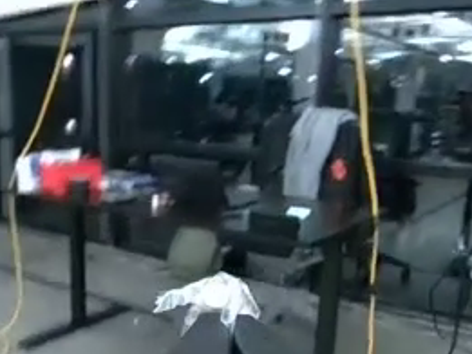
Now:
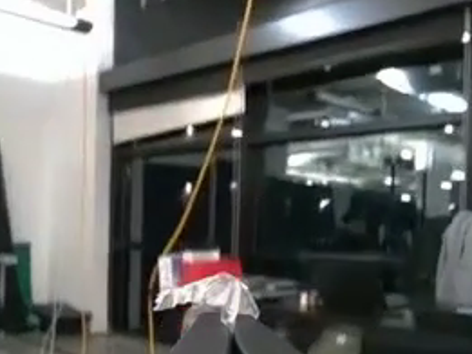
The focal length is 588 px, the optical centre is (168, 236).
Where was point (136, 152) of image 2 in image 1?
[0, 32]
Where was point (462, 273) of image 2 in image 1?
[306, 167]
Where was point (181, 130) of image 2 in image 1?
[47, 11]
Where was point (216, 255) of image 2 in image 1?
[76, 155]
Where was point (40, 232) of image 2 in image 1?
out of view
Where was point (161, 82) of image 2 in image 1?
out of view
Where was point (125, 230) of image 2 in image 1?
out of view
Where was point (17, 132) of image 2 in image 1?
out of view
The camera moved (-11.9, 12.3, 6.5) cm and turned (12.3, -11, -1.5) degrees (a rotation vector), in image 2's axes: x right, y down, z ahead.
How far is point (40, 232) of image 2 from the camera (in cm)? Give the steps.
Same point in image 1: out of view, so can't triangulate
Depth by eye ~ 530.7 cm
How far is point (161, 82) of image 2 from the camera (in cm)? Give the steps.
Same point in image 1: out of view, so can't triangulate
Depth by eye ~ 493.3 cm
